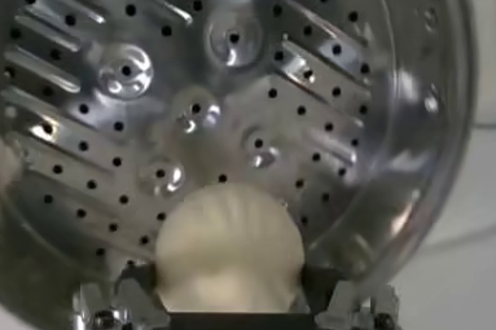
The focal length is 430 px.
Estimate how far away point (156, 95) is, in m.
0.278
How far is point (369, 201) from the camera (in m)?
0.297
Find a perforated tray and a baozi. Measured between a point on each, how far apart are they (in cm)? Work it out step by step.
Perforated tray: at (179, 88), depth ≈ 27.9 cm
Baozi: at (231, 247), depth ≈ 22.4 cm
Gap in the image plane ≈ 10.0 cm
Depth gap = 27.9 - 22.4 = 5.5 cm
Total distance = √(gap in the image plane² + depth gap²) = √(10.0² + 5.5²) = 11.4 cm
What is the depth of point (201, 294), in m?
0.223
